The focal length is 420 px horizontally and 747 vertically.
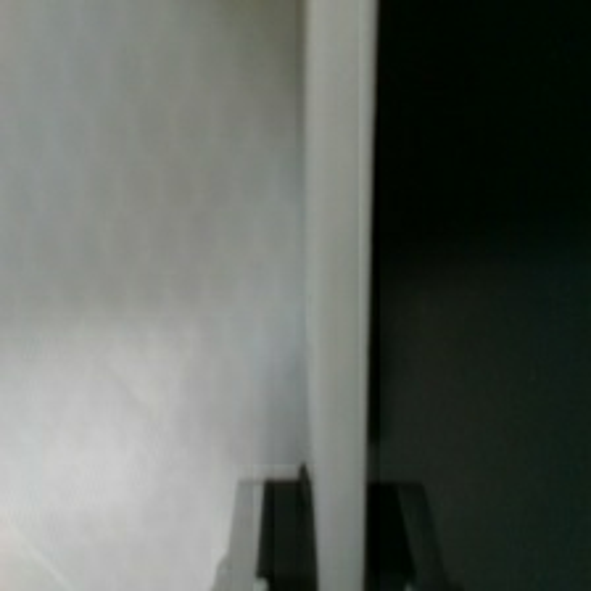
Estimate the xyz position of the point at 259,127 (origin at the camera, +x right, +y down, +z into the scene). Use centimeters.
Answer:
(-0.6, -1.4, 6.4)

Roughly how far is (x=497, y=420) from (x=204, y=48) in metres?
0.08

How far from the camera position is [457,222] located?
0.07 m

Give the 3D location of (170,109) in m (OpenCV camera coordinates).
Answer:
(-0.019, -0.015, 0.062)

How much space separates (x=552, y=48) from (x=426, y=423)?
0.05 m

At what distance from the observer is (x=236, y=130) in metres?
0.06

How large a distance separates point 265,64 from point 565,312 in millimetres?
73

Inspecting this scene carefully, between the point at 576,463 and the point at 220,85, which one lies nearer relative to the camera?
the point at 220,85

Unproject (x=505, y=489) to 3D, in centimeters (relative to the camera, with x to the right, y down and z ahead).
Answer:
(4.9, 2.7, 9.9)

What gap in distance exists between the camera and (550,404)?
0.10 m

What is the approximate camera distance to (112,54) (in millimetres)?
60

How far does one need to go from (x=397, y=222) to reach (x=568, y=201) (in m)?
0.04

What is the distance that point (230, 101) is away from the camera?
62 millimetres

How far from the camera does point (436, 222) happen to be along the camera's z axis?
7.0 centimetres

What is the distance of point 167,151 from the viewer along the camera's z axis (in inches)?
2.50

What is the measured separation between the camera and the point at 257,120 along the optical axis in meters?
0.06

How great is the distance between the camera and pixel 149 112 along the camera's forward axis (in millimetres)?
62

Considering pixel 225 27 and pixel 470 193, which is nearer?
pixel 225 27

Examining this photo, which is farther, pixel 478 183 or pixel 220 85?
pixel 478 183

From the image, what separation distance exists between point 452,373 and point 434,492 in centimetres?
1.4
